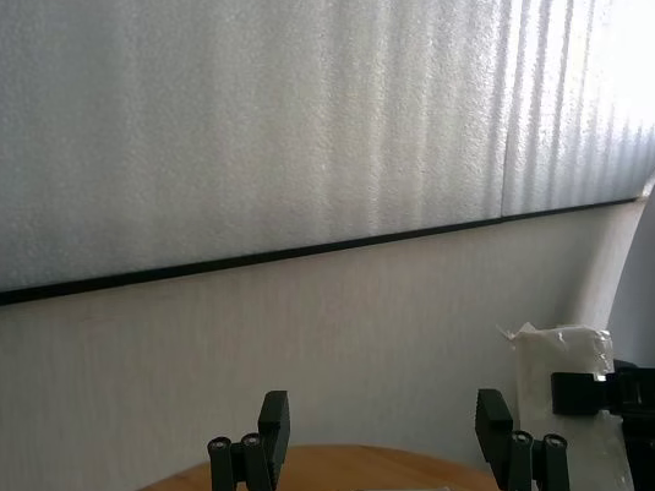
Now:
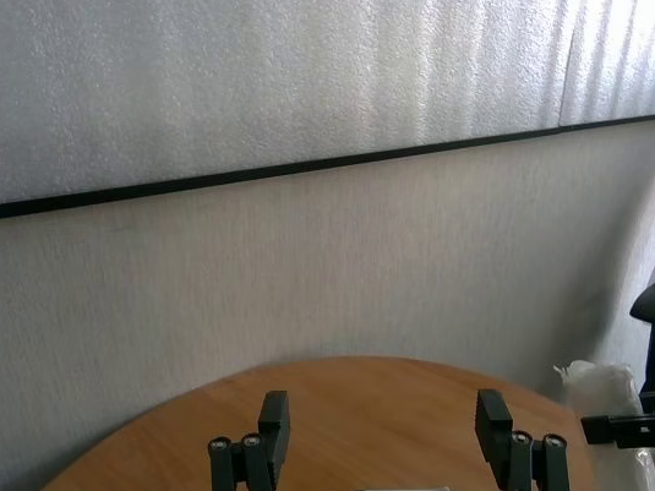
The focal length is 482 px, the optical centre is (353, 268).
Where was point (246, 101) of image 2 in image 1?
[207, 197]
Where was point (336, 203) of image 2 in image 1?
[293, 292]
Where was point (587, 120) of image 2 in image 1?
[526, 211]
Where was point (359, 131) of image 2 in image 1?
[315, 224]
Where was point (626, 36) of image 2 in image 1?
[554, 138]
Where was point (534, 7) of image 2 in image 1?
[471, 115]
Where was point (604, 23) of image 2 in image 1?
[533, 128]
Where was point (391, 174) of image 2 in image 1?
[346, 263]
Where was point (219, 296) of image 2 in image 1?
[174, 387]
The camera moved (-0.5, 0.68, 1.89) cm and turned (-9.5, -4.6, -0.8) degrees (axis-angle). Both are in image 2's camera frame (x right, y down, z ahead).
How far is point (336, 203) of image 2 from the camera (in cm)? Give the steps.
Match in image 1: (293, 292)
Lens distortion: small
Corrected for the turn = (293, 292) rotated by (9.5, 4.6, 0.8) degrees = (332, 211)
Shift in y = 211 - 203 = 8 px, too small to triangulate
Depth ≈ 59.3 cm
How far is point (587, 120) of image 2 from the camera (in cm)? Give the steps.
Match in image 1: (526, 211)
Lens distortion: small
Corrected for the turn = (526, 211) rotated by (9.5, 4.6, 0.8) degrees = (580, 127)
Shift in x = 580 - 587 = -7 px, too small to triangulate
Depth ≈ 83.7 cm
